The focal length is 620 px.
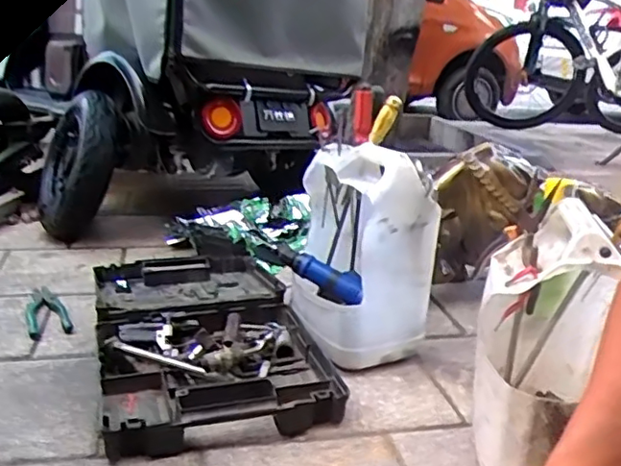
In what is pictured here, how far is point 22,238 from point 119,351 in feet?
2.132

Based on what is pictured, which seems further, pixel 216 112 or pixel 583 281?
pixel 216 112

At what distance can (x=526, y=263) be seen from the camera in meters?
0.760

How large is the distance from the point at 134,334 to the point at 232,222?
491mm

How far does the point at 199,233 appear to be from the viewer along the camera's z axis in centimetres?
136.8

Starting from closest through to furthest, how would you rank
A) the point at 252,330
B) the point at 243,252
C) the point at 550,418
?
1. the point at 550,418
2. the point at 252,330
3. the point at 243,252

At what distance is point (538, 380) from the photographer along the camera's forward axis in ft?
2.890

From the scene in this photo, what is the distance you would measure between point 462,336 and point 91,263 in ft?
2.498

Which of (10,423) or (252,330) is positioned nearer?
(10,423)

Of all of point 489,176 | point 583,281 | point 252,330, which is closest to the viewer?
point 583,281

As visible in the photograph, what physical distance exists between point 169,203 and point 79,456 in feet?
3.392

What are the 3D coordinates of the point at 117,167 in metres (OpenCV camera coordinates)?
(-0.447, -0.151, 1.437)

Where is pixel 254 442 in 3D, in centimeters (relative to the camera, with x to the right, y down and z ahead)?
(-7.3, 27.5, 81.6)

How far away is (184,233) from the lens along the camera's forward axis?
1395 millimetres

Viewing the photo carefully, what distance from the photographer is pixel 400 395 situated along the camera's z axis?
948mm

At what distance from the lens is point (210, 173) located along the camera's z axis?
1.533 meters

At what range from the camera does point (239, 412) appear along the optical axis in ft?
2.633

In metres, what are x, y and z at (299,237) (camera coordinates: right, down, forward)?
(-0.025, 0.011, 1.482)

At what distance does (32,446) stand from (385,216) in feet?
1.844

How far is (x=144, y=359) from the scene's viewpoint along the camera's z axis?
0.908 metres

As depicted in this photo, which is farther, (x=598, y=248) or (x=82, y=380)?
(x=82, y=380)

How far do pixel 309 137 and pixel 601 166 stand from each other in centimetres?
163.9

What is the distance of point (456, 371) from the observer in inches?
40.09
